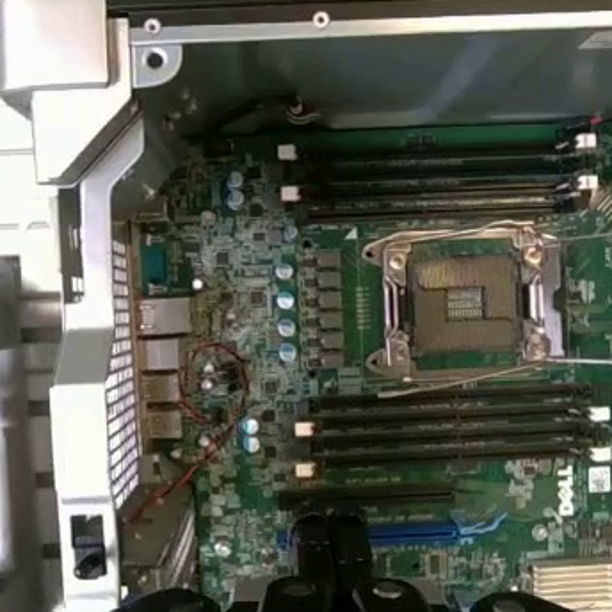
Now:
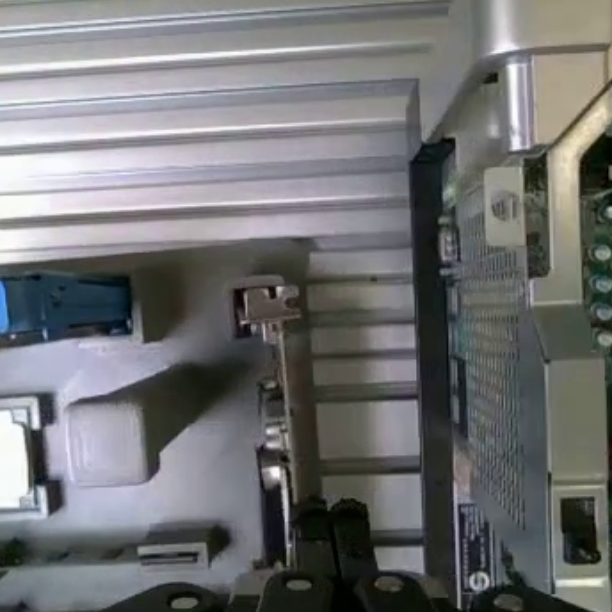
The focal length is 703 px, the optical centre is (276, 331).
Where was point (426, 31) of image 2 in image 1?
hidden
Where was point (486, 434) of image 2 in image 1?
hidden
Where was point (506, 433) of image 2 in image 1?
hidden
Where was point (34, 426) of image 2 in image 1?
out of view
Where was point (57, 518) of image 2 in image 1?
out of view
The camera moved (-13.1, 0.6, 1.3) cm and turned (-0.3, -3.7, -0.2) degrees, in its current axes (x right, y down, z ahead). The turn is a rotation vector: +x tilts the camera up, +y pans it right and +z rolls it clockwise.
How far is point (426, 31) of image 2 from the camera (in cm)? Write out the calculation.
Same point in image 1: hidden, so can't triangulate
Estimated depth ≈ 36.1 cm
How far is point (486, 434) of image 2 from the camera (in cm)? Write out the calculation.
Same point in image 1: hidden, so can't triangulate
Estimated depth ≈ 27.7 cm
